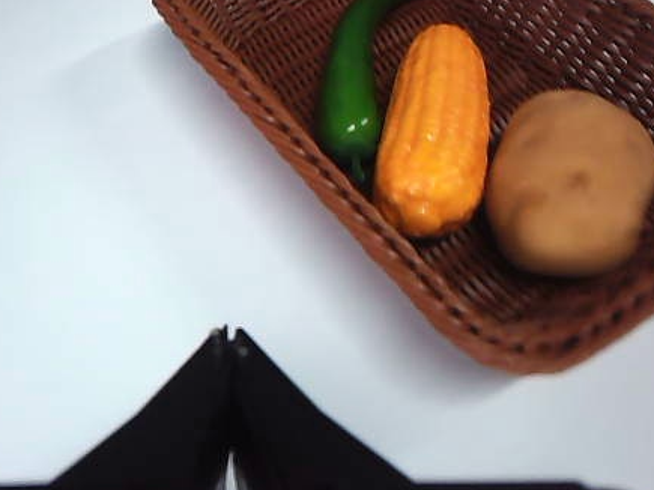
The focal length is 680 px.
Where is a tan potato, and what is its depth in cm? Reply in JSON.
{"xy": [572, 182], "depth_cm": 26.6}
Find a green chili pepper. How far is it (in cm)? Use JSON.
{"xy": [357, 68], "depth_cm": 34.8}
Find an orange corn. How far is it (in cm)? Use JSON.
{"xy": [436, 130], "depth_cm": 29.3}
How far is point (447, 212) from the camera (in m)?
0.28
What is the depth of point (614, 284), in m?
0.27
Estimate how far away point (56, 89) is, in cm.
43.1
